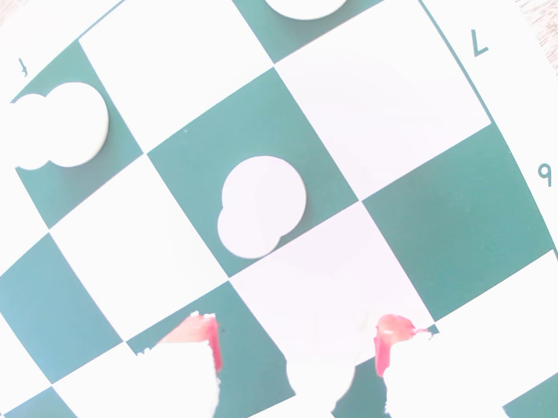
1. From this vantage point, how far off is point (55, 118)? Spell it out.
Eleven centimetres
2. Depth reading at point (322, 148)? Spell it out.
Twelve centimetres
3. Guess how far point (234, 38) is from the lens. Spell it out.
Twelve centimetres
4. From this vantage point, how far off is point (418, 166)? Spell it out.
Twelve centimetres
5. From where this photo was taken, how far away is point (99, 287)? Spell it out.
Fourteen centimetres
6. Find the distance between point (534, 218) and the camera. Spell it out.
Twelve centimetres
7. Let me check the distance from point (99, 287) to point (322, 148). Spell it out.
Seven centimetres
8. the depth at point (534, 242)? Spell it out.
Twelve centimetres
